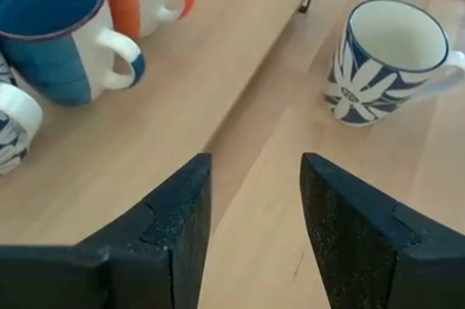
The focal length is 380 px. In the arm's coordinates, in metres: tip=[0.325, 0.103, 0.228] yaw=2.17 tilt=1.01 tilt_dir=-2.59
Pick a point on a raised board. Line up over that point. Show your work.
Raised board: pixel (194, 85)
Going straight down, the gripper lands: below the image
Error right in the image ≈ -0.021 m
Error up in the image ≈ 0.179 m
Image right, in the arm's axes = (cos(yaw), sin(yaw)) = (cos(2.17), sin(2.17)) = (-0.564, 0.826)
Image up, in the arm's axes = (-sin(yaw), cos(yaw)) = (-0.826, -0.564)
Move = error right · image right + error up · image up = -0.021 · (-0.564, 0.826) + 0.179 · (-0.826, -0.564) = (-0.136, -0.118) m
New position = tip + move = (0.325, 0.103) + (-0.136, -0.118) = (0.189, -0.015) m
Distance to move = √((-0.136)² + (-0.118)²) = 0.180 m
Lined up before moving (within 0.02 m)? 0.180 ≥ 0.02, so no
